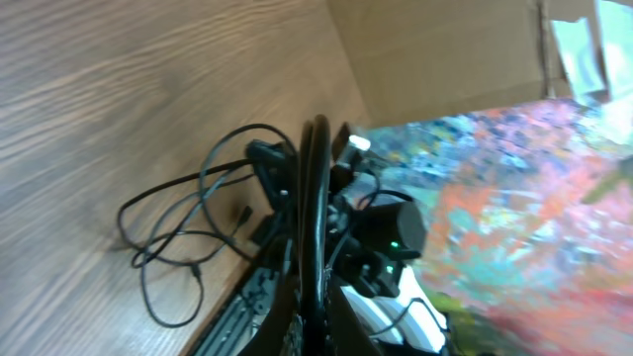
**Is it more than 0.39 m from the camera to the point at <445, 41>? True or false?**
True

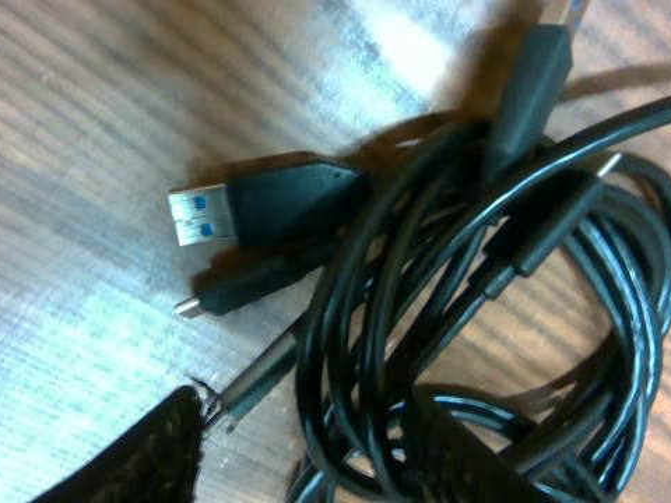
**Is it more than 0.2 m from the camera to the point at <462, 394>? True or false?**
False

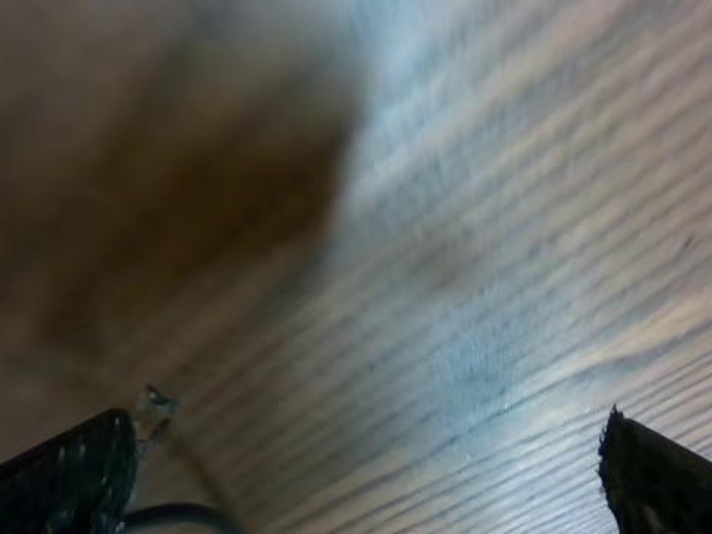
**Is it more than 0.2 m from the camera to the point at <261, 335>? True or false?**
False

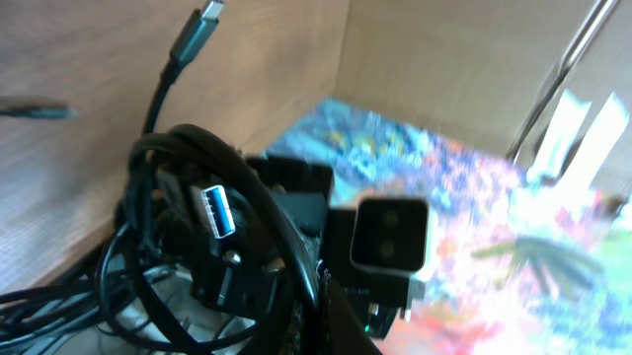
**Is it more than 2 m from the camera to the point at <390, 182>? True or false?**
False

